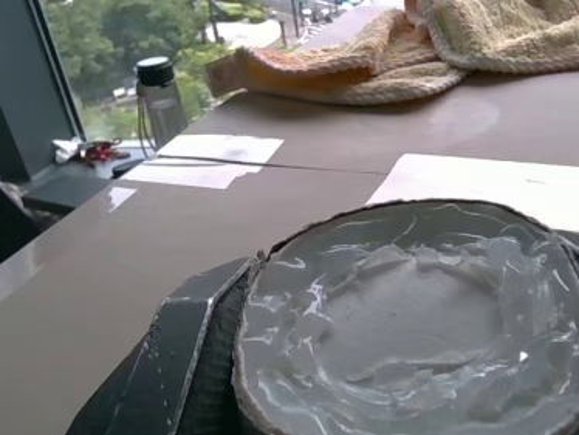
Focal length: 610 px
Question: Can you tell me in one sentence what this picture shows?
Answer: A round grey pad on a dark gripper is seen in front of a brownish table with white patches and a yellowish towel on it, with a bottle and greenery visible by a window in the background.

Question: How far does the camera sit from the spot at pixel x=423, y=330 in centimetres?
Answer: about 7.8 centimetres

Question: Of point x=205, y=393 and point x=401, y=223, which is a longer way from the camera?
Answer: point x=401, y=223

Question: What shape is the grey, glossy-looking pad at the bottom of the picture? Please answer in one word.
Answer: Round

